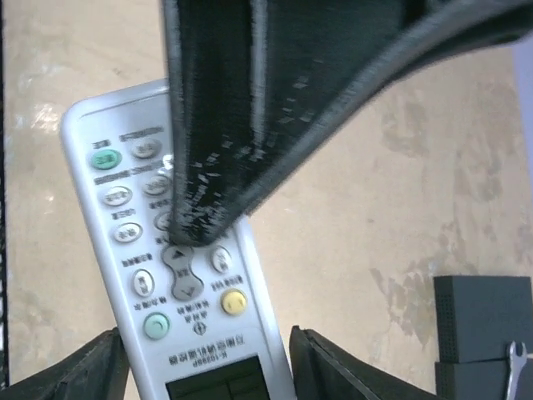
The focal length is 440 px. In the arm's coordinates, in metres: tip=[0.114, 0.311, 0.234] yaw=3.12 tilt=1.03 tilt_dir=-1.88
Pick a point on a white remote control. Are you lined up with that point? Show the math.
White remote control: at (188, 297)
Spot straight below the gripper: (210, 322)
Offset right in the picture: about -0.013 m
Offset up in the picture: about 0.009 m
Picture right, in the arm's axes = (cos(yaw), sin(yaw)) = (cos(3.12), sin(3.12)) = (-1.000, 0.022)
Picture up, in the arm's axes = (-sin(yaw), cos(yaw)) = (-0.022, -1.000)
Move = offset right * picture right + offset up * picture up = -0.013 * (-1.000, 0.022) + 0.009 * (-0.022, -1.000) = (0.013, -0.009) m
Target = tip + move = (0.114, 0.311) + (0.013, -0.009) = (0.127, 0.302) m
Distance to move = sqrt(0.013^2 + (-0.009)^2) = 0.016 m
Lined up (within 0.02 m)? 0.016 < 0.02, so yes
